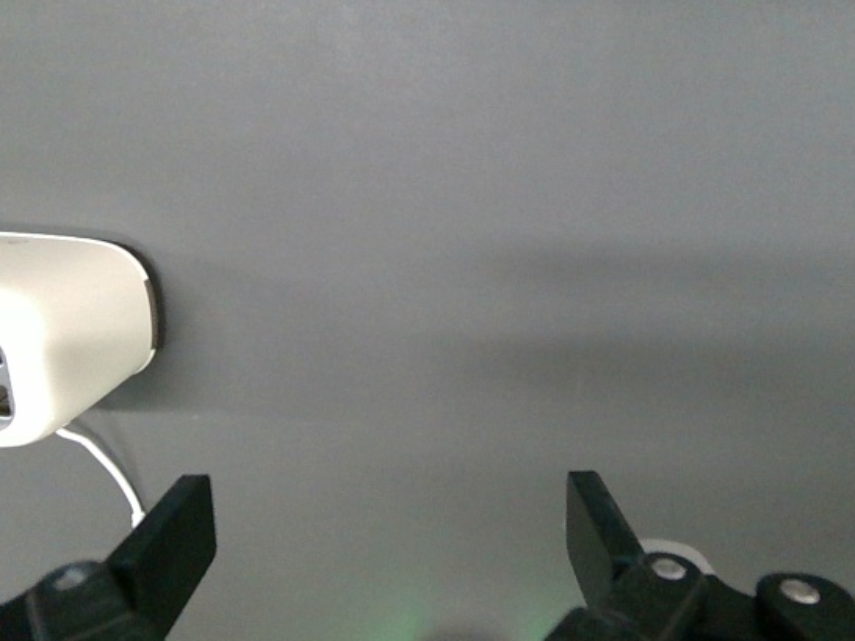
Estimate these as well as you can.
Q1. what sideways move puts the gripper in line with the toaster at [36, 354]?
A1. Left 269mm.

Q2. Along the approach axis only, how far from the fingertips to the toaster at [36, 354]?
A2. About 262mm.

